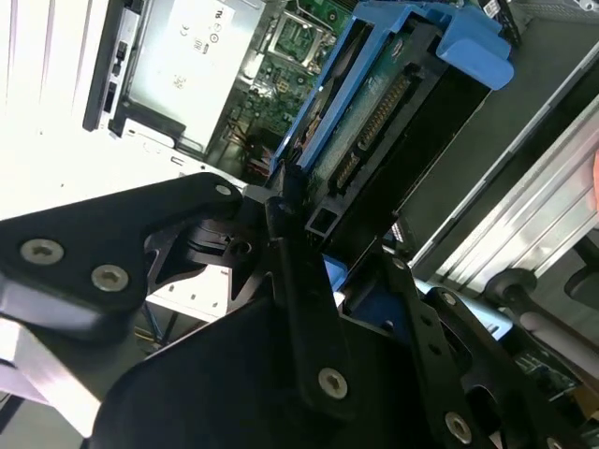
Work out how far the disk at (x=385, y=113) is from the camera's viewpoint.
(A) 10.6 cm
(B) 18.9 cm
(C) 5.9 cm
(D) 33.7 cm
A
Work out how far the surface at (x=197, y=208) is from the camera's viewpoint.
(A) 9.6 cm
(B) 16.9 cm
A
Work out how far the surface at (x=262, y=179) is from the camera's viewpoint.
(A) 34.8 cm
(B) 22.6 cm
A
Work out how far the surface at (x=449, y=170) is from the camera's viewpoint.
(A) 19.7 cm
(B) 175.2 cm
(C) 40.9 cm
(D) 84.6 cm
C
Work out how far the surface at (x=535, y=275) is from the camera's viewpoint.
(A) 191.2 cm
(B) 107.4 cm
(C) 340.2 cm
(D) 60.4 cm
D
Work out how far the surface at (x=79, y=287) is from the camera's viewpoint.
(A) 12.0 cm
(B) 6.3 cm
B
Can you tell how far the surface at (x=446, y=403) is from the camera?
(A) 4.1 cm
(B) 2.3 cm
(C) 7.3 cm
C
